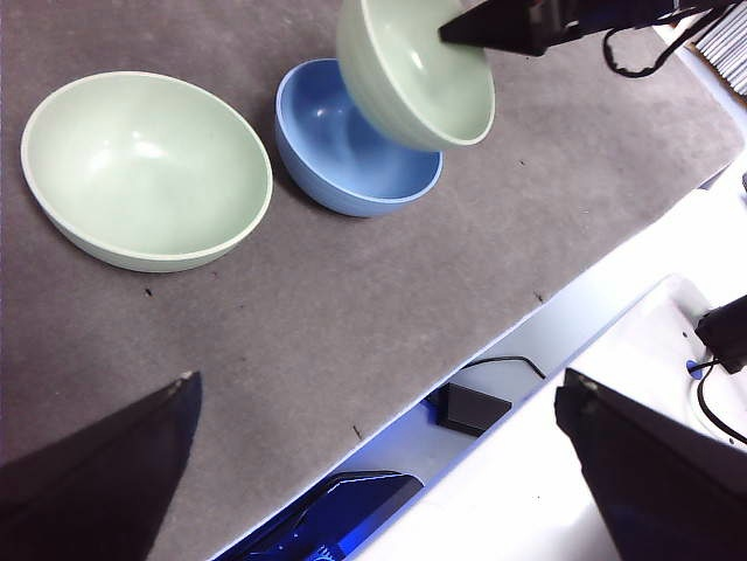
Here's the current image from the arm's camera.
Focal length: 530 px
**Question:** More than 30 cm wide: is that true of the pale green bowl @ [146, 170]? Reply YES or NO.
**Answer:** NO

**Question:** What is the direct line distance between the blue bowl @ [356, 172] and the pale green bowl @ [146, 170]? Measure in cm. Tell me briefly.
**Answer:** roughly 16.5 cm

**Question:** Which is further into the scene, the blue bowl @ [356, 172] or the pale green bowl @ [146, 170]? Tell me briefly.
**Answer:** I think the blue bowl.

